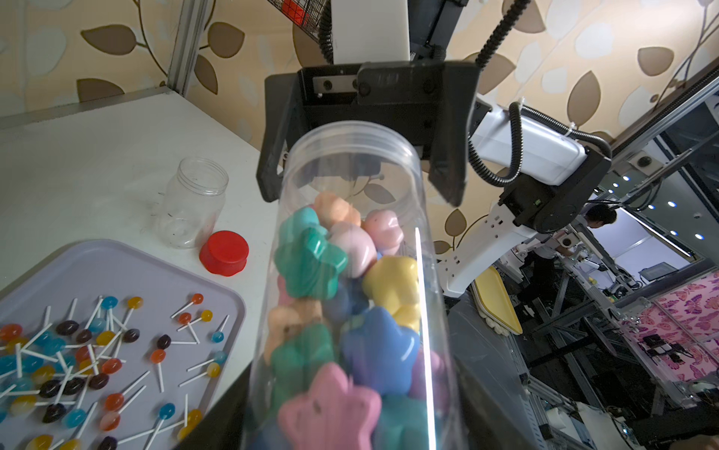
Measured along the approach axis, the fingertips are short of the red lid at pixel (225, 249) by 29.0 cm.
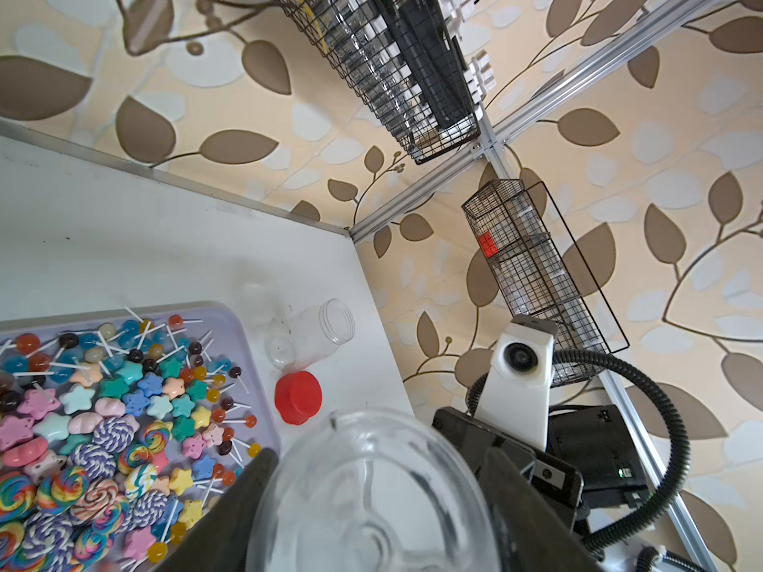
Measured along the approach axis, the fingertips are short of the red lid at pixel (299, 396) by 28.8 cm.
